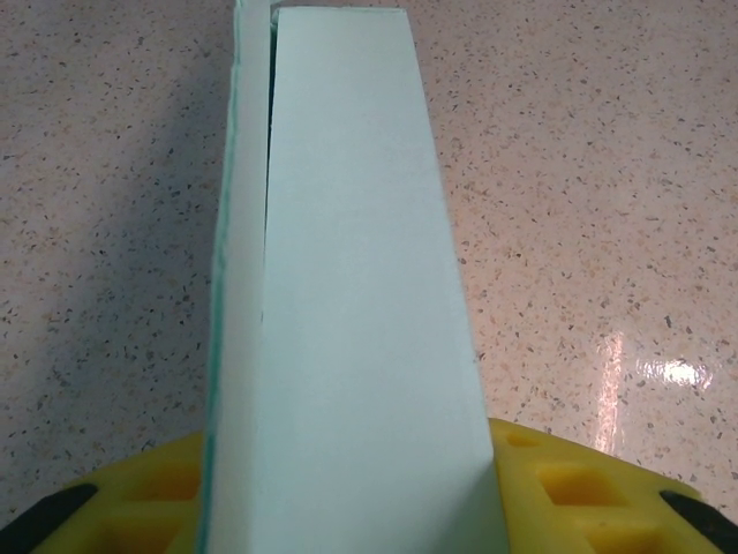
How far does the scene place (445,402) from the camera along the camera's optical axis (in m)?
0.08

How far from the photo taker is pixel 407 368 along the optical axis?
0.257 feet

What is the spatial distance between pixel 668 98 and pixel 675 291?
124 mm

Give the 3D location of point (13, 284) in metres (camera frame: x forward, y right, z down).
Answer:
(0.207, -0.166, 0.004)

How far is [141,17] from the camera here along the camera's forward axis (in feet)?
0.93

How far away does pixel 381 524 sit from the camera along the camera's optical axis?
66 millimetres

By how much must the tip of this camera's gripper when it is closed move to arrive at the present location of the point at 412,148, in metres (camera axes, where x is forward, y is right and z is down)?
(0.012, 0.009, -0.064)

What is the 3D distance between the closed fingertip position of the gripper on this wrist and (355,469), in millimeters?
25

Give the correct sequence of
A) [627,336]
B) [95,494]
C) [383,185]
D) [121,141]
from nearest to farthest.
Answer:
1. [95,494]
2. [383,185]
3. [627,336]
4. [121,141]

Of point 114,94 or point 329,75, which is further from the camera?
point 114,94

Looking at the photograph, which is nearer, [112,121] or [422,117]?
[422,117]

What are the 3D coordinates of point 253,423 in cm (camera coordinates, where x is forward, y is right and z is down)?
(7.1, -1.8, 2.3)

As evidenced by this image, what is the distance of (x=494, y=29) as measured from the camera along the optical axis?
0.922ft

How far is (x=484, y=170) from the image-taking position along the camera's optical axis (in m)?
0.24

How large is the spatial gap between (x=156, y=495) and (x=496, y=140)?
0.752ft

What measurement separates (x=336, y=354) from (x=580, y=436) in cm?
14.7

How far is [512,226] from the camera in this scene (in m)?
0.22

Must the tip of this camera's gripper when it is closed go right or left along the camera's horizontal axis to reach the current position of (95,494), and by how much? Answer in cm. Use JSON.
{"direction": "left", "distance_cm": 3.9}

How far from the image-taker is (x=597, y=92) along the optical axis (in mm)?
259

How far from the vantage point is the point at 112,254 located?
21.4 cm

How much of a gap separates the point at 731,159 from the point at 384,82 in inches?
8.95

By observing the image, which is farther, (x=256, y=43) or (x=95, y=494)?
(x=256, y=43)

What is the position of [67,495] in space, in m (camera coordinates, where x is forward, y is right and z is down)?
(0.062, -0.042, 0.030)

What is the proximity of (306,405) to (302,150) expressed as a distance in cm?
5.7

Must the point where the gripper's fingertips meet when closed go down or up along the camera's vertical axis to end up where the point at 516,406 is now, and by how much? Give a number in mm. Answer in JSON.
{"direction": "down", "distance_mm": 20}

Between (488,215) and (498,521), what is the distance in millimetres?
175

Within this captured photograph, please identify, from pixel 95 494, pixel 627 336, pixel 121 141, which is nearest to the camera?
pixel 95 494
